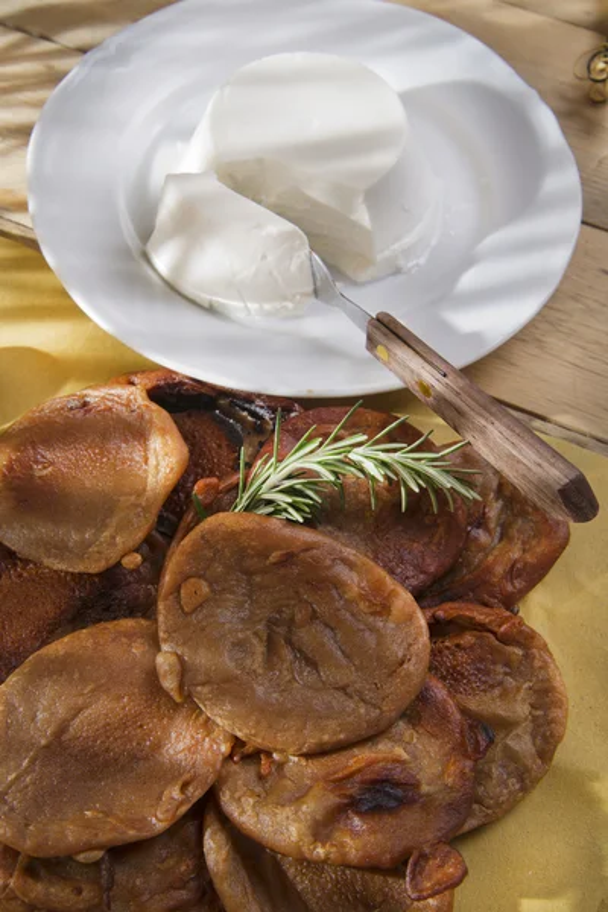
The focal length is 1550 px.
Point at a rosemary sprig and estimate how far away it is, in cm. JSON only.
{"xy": [338, 464], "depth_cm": 59.5}
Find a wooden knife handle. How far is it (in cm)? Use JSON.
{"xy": [484, 423], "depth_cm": 59.4}
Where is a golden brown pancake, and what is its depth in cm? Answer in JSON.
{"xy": [289, 633], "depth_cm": 56.4}
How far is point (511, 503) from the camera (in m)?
0.620
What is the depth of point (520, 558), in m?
0.615
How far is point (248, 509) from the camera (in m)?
0.596
